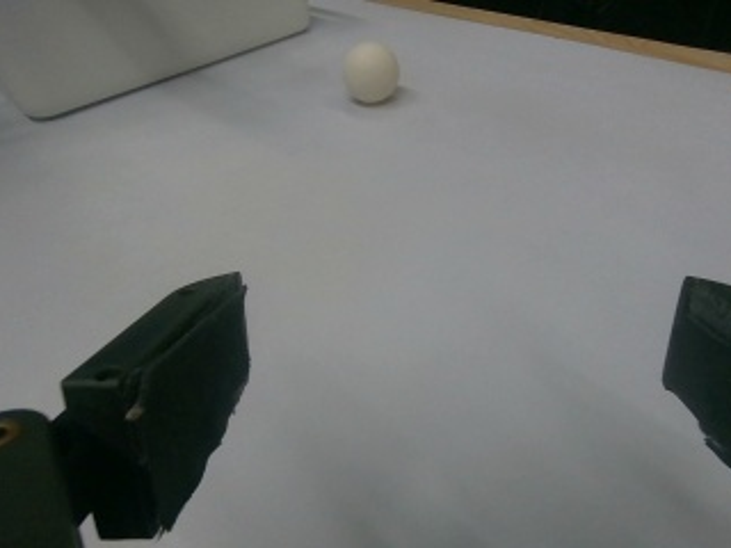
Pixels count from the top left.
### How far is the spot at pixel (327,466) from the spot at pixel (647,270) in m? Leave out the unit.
0.15

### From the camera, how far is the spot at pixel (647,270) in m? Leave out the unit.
0.20

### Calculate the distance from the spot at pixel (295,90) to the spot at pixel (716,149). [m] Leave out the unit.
0.29

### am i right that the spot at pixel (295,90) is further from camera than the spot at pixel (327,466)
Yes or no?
yes

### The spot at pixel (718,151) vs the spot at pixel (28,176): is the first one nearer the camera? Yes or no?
yes

